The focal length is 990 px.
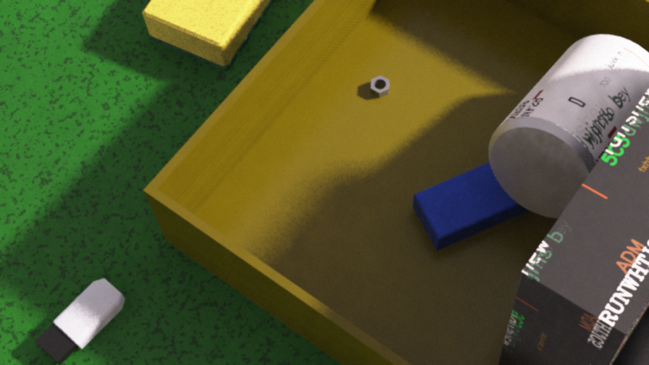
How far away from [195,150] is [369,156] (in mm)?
131

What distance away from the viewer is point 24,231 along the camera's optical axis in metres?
0.67

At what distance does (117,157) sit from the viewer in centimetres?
69.0

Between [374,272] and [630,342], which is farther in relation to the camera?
[374,272]

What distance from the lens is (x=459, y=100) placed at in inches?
27.44

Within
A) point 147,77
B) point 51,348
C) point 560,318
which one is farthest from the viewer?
point 147,77

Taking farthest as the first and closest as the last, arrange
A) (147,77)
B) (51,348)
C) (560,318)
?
(147,77) > (51,348) > (560,318)

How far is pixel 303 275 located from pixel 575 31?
0.27 m

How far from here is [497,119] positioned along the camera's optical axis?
2.259 ft

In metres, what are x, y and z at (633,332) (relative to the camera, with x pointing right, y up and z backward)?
(0.181, -0.088, -0.579)

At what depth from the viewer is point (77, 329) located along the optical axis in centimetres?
61.9

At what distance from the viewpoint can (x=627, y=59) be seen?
2.025 ft

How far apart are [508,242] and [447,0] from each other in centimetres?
19.9

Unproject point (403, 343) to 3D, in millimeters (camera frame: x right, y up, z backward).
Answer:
(50, -101, -618)

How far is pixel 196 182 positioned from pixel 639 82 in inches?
11.25

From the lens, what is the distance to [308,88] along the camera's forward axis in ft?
2.32

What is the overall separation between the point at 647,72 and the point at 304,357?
279mm

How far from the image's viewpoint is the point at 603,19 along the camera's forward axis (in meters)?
0.68

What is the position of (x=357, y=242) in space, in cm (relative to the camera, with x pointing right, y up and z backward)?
(2.2, -4.0, -65.1)

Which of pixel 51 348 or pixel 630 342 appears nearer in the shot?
pixel 630 342

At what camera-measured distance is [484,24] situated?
725 mm

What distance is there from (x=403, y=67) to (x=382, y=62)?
0.051 ft
